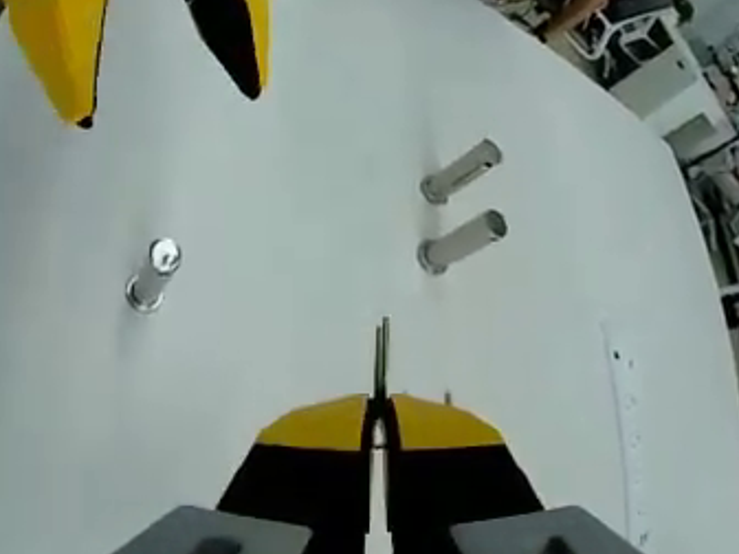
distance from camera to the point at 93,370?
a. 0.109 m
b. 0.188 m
b.
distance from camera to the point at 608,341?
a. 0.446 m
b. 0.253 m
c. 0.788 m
a.
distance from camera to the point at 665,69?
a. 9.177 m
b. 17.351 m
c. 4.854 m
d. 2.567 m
d.
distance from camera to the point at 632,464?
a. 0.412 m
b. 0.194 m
a.
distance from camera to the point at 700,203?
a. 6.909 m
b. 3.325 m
b.
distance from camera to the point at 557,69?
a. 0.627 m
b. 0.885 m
a.
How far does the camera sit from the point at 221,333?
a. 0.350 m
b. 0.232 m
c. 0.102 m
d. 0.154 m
b.
